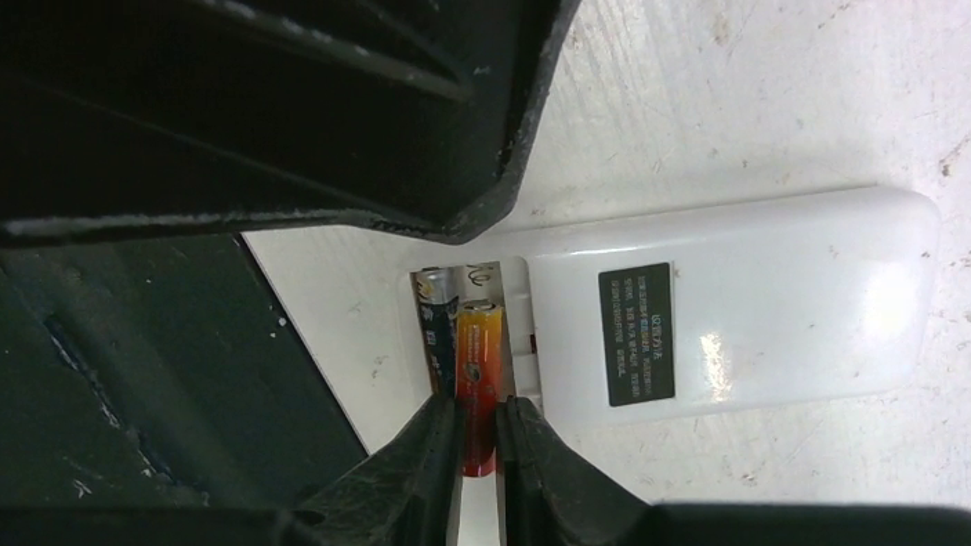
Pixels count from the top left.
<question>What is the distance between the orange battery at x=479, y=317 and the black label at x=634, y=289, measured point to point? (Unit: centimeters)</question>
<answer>3.8 centimetres</answer>
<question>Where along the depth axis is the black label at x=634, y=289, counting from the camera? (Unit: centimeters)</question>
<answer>14.3 centimetres</answer>
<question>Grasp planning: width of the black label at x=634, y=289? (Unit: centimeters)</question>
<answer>1.7 centimetres</answer>
